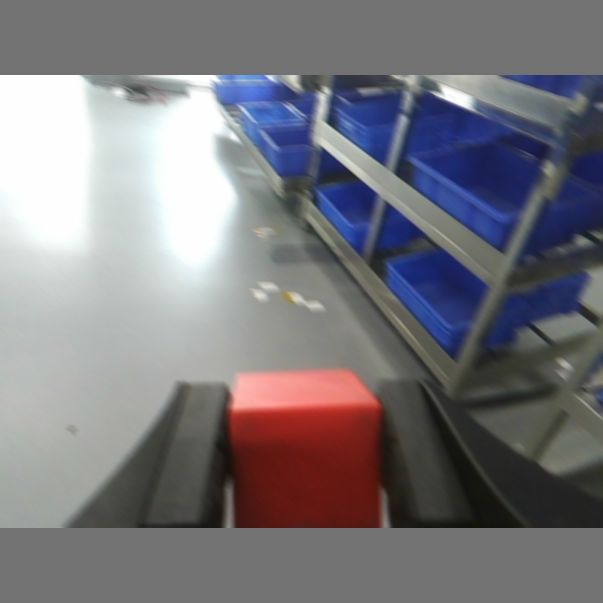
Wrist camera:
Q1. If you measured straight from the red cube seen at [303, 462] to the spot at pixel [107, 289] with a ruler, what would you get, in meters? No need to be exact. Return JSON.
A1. {"estimate_m": 1.8}

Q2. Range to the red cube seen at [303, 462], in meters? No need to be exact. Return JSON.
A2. {"estimate_m": 0.1}

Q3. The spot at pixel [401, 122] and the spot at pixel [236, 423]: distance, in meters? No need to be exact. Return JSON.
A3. {"estimate_m": 1.7}

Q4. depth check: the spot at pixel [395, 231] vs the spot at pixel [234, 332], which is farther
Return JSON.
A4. {"estimate": "spot at pixel [395, 231]"}

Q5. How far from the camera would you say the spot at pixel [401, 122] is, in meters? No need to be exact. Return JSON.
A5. {"estimate_m": 1.6}

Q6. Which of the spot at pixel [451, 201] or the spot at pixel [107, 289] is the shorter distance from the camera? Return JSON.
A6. {"estimate": "spot at pixel [451, 201]"}

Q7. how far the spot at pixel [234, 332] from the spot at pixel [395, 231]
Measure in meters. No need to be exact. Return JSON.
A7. {"estimate_m": 0.8}

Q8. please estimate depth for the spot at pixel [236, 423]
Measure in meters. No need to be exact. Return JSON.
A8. {"estimate_m": 0.1}

